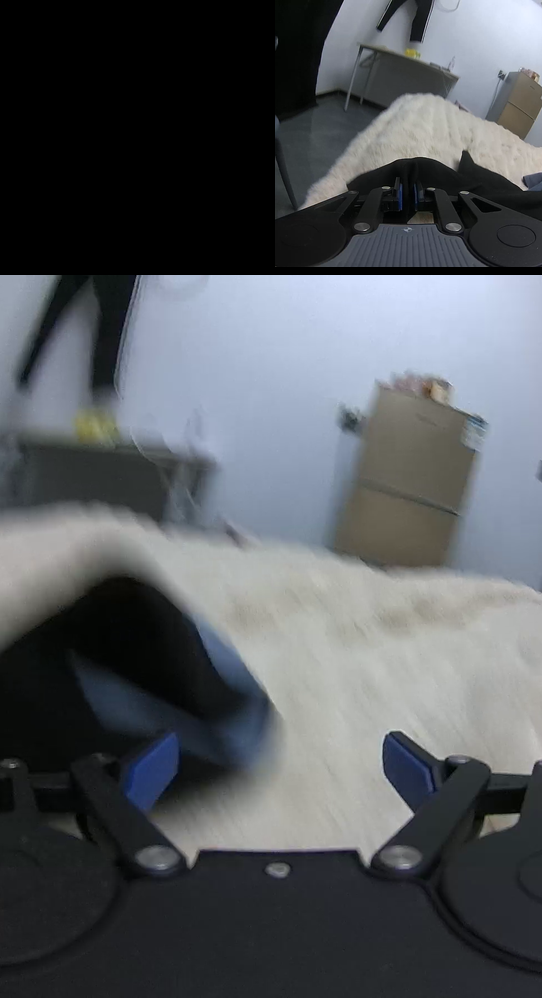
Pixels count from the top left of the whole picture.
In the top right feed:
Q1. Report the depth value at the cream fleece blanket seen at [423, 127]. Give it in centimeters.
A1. 41.6cm

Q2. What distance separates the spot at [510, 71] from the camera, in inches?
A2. 54.3in

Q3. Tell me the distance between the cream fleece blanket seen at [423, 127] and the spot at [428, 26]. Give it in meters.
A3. 1.571m

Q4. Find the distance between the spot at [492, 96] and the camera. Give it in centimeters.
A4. 153.4cm

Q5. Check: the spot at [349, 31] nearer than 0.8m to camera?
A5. no

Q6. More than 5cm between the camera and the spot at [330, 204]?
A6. yes

